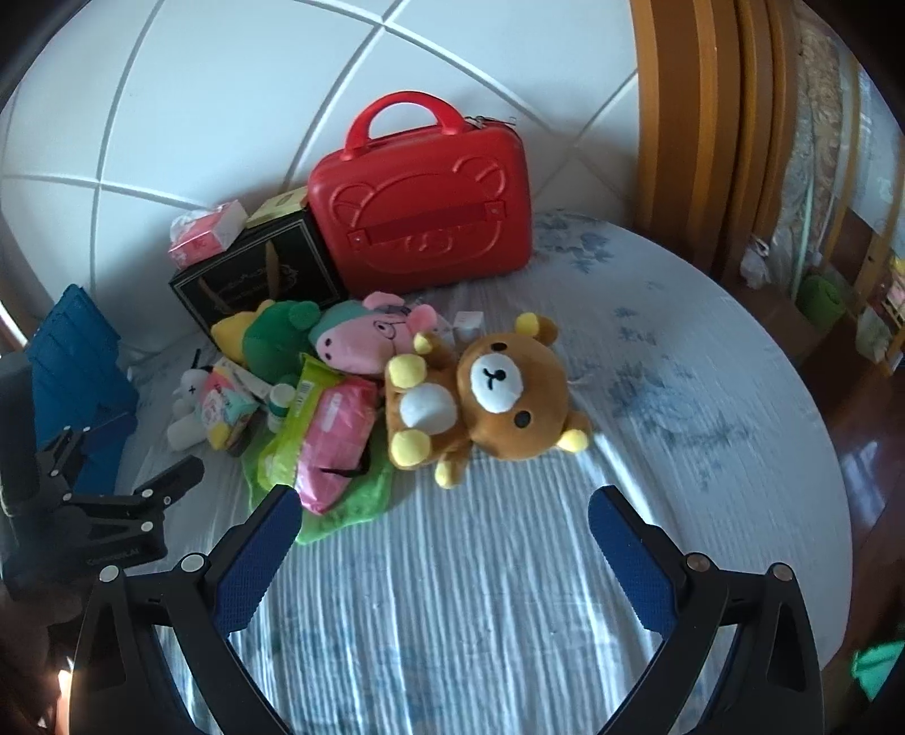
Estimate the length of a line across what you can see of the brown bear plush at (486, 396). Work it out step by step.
Physical size ≈ 16.9 cm
Endpoints: (387, 424), (565, 374)
Size in the image = sqrt((565 - 387)^2 + (424 - 374)^2) = 185 px
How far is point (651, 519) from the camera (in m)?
0.266
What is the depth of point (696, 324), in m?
0.389
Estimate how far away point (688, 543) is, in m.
0.242
